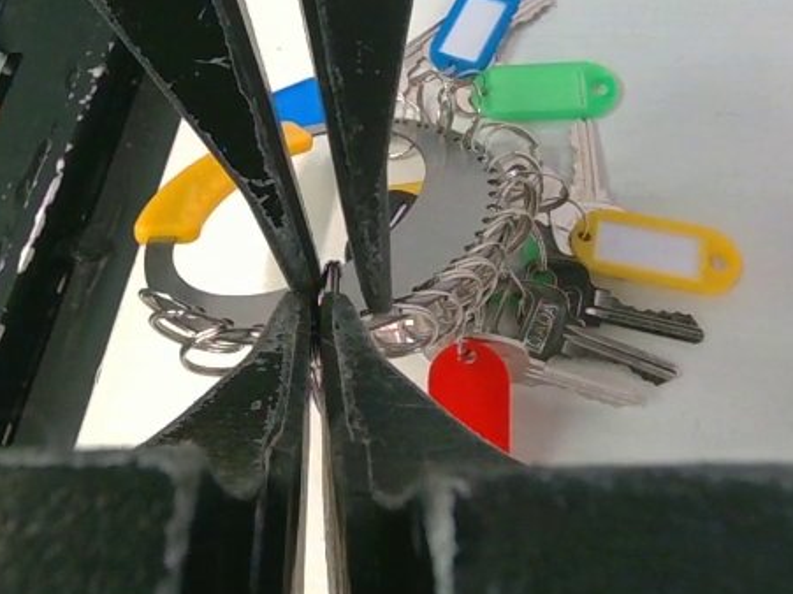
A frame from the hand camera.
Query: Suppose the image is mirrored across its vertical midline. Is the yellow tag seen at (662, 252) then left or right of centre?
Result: left
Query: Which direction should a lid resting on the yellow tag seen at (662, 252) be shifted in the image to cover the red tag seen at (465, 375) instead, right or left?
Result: left
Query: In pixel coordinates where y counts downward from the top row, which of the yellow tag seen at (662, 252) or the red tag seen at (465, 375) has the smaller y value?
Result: the yellow tag
